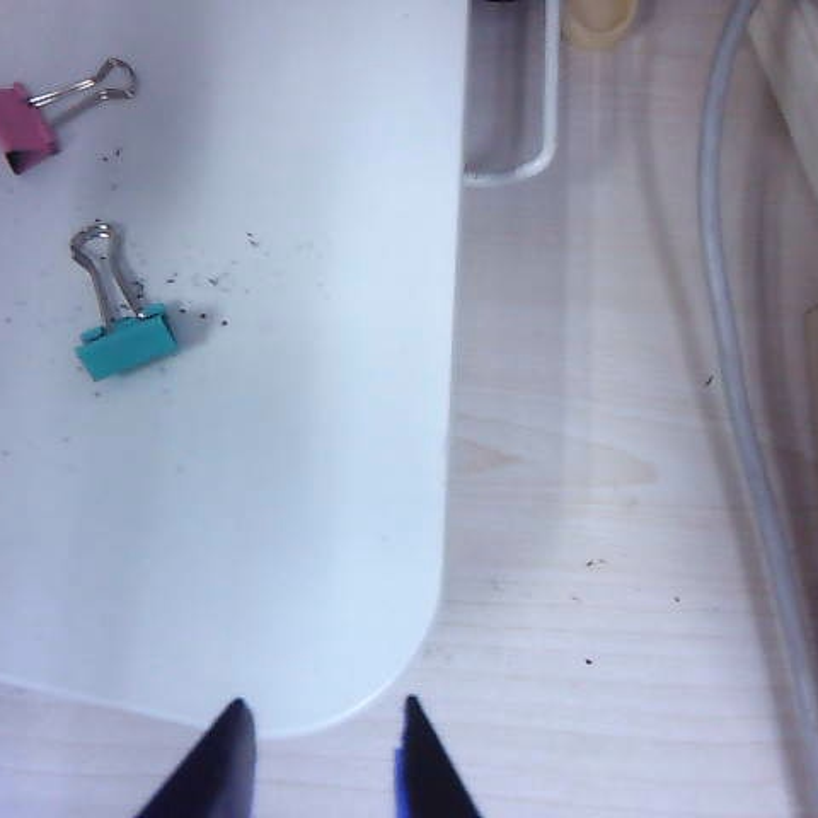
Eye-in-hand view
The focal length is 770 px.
Q1. To lose sight of the pink clip at column 23, row 132 as quickly as possible by panning, which way should the camera go, right or left?
A) right B) left
A1. A

Q2. For the slowest grab of the pink clip at column 23, row 132, should the gripper parked at the left or right edge of the picture be used?
A) right B) left
A2. A

Q3. Rejecting the object shown higher in the frame, which of the pink clip at column 23, row 132 or the teal clip at column 125, row 345 would be chosen?
A) the teal clip B) the pink clip
A3. A

Q4. In the camera view, is neither 'the gripper is left of the teal clip at column 125, row 345' nor 'the teal clip at column 125, row 345 is right of the gripper' false?
A) no B) yes
A4. A

